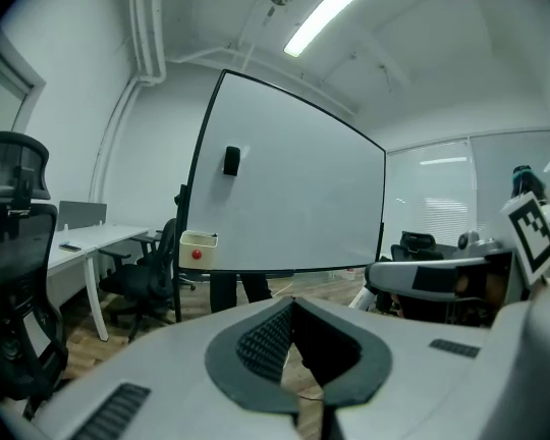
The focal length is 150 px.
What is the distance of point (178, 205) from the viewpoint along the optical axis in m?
0.516

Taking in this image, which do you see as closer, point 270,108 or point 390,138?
point 270,108

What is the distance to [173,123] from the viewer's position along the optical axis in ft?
6.045

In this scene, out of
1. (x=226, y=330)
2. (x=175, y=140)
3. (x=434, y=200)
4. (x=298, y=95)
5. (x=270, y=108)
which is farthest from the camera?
(x=298, y=95)

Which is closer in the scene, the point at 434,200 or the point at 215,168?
the point at 215,168

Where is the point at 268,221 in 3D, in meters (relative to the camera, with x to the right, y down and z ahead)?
(-0.028, 0.006, 0.653)

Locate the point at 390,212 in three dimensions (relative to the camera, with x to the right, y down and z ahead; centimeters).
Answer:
(178.2, -12.4, 199.9)

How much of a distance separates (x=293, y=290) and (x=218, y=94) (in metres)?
2.441

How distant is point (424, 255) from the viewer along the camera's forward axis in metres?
0.958

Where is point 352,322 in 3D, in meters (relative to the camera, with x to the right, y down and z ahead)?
(0.037, 0.050, 0.061)

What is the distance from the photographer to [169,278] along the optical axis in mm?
1142

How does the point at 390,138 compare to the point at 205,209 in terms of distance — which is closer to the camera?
the point at 205,209

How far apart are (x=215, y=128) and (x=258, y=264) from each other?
1.916ft

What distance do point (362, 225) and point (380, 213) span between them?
0.779 ft

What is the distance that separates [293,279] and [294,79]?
11.744 ft

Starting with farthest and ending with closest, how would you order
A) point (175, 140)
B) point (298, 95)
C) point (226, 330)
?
point (298, 95) → point (175, 140) → point (226, 330)

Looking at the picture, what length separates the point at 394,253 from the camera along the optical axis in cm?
126.5

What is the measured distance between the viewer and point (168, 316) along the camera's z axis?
1247 mm

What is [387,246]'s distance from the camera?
2.004 meters

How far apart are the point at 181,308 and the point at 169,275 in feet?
1.991

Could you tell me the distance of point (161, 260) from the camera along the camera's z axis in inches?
42.04

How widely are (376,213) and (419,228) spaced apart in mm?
1410

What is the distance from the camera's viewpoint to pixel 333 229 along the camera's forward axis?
0.790 metres
